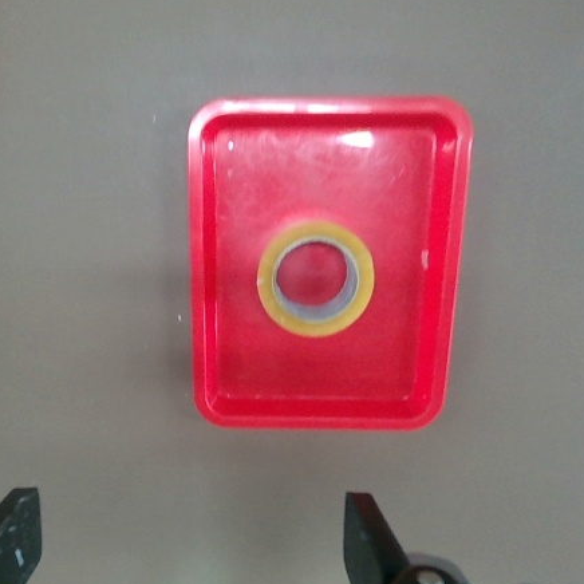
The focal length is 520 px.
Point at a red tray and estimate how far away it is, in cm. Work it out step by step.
Pixel: (359, 178)
Edges: (330, 99), (330, 427)
Size in the image = 427 - 99 = 328 px
True size ≈ 33.0 cm
Distance = focal length * true size / size in the image = 520 * 33.0 / 328 = 52.3 cm
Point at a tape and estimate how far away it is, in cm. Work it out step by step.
Pixel: (315, 320)
Edges: (257, 279), (374, 279)
Size in the image = 374 - 257 = 117 px
True size ≈ 11.0 cm
Distance = focal length * true size / size in the image = 520 * 11.0 / 117 = 48.9 cm
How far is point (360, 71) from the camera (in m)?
0.49
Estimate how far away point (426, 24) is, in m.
0.48
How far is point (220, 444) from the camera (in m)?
0.60
